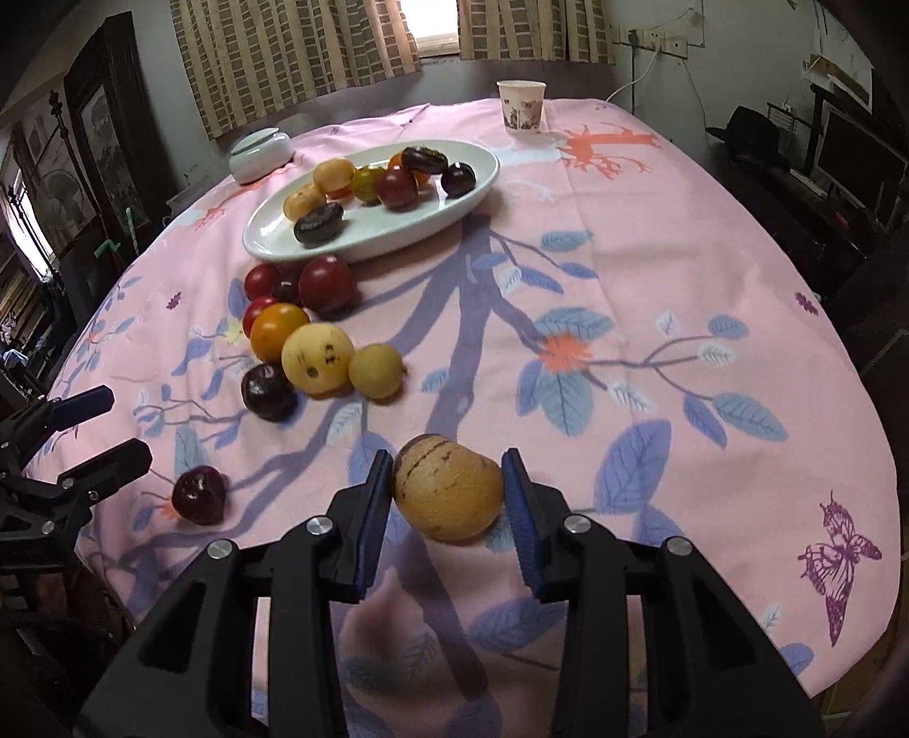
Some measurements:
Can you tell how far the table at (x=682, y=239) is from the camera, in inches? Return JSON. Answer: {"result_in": 8}
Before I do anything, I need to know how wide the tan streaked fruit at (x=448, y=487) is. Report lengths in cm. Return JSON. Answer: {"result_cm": 4}
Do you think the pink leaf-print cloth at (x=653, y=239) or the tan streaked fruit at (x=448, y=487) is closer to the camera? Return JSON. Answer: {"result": "tan streaked fruit"}
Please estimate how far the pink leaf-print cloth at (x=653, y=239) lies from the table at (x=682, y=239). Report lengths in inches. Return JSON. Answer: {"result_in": 1}
